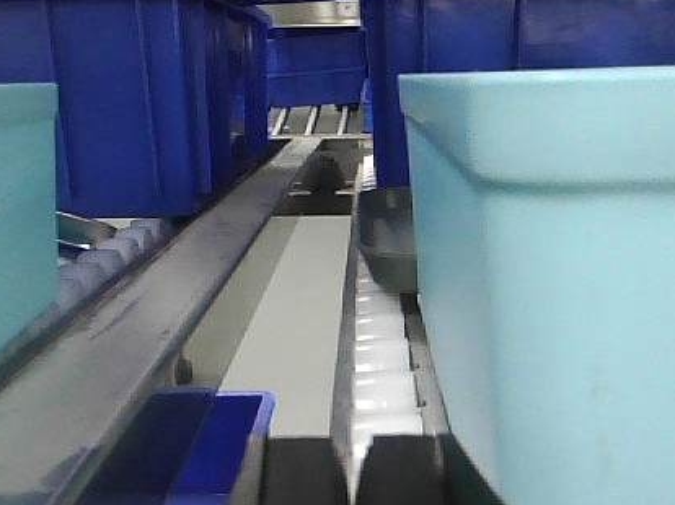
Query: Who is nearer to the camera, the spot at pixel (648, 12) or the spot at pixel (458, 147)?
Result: spot at pixel (458, 147)
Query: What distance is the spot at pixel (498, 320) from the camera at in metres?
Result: 0.169
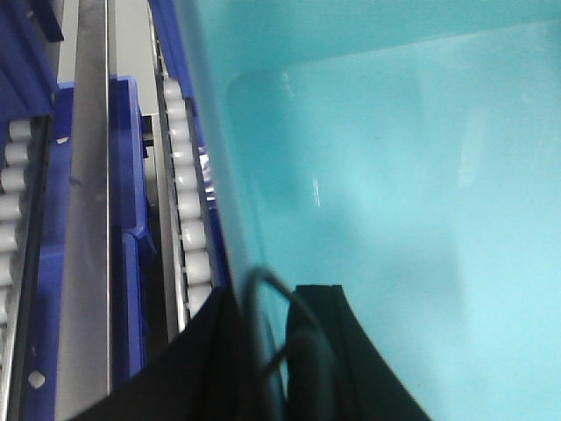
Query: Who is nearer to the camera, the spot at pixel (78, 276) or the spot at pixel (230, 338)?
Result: spot at pixel (230, 338)
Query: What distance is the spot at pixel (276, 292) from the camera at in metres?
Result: 0.206
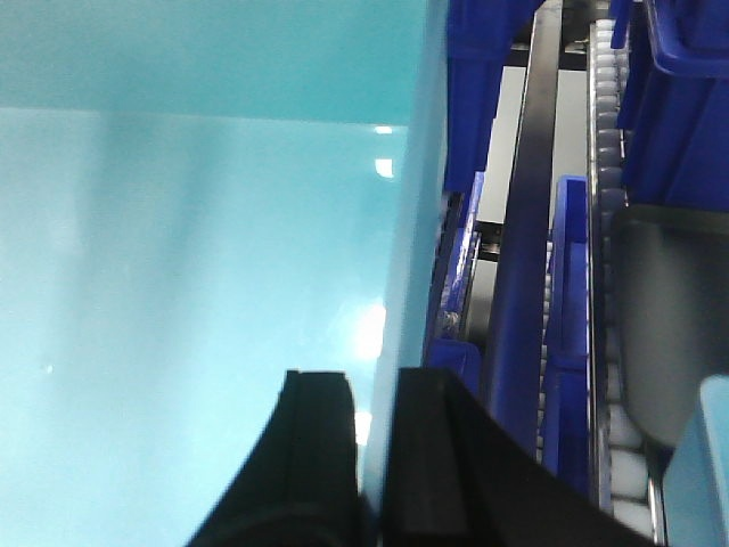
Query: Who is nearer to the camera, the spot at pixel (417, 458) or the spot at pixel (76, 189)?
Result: spot at pixel (417, 458)
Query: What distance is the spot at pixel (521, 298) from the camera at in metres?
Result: 0.493
